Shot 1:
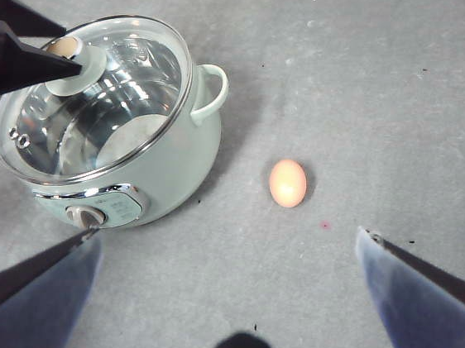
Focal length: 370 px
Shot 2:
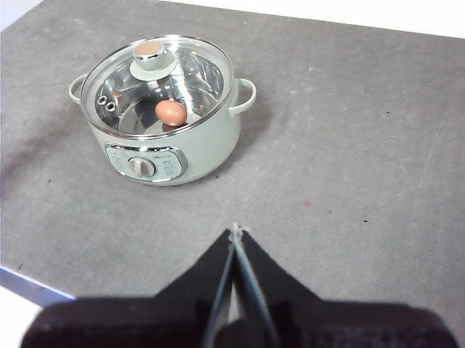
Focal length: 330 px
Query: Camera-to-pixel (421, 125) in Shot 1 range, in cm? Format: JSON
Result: {"result_cm": 44.9}
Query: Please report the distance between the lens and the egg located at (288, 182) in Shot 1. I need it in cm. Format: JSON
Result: {"result_cm": 41.6}
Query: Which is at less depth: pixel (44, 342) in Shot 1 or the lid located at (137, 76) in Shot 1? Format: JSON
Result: {"result": "pixel (44, 342) in Shot 1"}
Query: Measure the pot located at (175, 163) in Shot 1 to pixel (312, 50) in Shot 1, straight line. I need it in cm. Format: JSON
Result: {"result_cm": 29.0}
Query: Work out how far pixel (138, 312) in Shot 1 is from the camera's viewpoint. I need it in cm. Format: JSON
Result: {"result_cm": 42.1}
